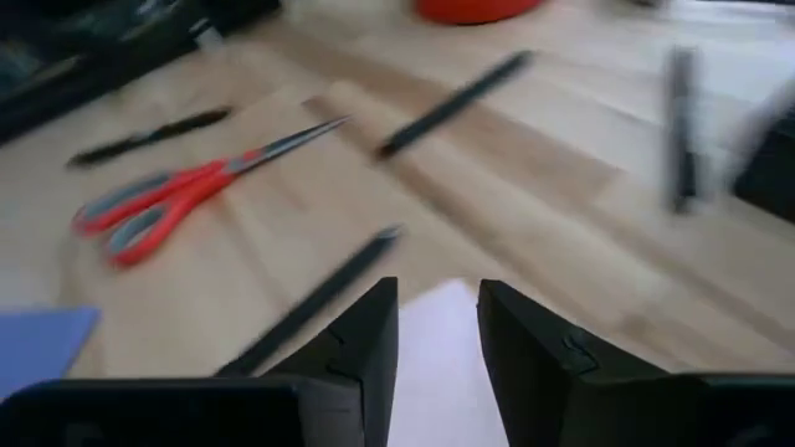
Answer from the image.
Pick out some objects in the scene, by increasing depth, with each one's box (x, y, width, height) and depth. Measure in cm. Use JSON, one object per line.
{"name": "white paper", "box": [389, 279, 119, 168], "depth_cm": 15.2}
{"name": "black pen", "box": [215, 226, 186, 151], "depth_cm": 20.0}
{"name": "blue paper", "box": [0, 307, 99, 93], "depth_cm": 22.1}
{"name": "red scissors", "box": [73, 117, 276, 149], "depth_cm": 27.1}
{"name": "black pen", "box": [378, 51, 154, 108], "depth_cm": 29.6}
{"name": "black pen", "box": [67, 108, 164, 60], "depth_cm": 34.3}

